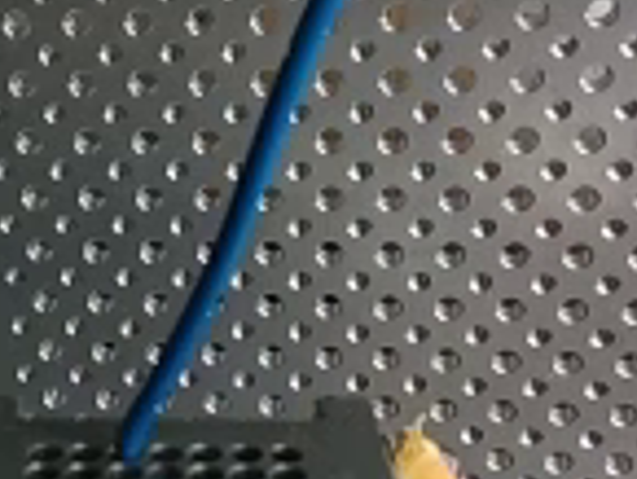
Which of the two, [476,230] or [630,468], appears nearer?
[476,230]

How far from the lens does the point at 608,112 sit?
1.400 feet

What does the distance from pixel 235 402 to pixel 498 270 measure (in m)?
0.10

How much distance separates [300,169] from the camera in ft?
1.45

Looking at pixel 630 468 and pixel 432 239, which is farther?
pixel 630 468

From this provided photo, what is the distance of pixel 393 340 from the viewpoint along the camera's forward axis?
1.517 feet

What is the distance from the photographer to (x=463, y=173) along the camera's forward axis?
0.44 m

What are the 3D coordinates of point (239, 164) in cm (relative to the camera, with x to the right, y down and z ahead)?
(-2.6, -2.5, 43.8)

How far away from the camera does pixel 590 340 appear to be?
0.46m

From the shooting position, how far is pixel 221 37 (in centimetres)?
42.0

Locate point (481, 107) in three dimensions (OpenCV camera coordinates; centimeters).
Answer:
(5.0, -4.1, 42.7)

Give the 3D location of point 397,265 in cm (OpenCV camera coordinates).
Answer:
(2.6, 0.9, 45.1)

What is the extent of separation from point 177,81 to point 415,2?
78 mm

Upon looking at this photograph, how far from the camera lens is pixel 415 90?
0.42 metres

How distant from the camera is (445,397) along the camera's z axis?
1.547ft

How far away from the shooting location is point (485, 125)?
0.43 metres

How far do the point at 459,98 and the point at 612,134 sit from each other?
0.159 ft

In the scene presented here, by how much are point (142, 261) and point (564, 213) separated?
140 millimetres

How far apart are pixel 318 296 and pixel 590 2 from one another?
128 mm

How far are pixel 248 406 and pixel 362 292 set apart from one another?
0.203 feet
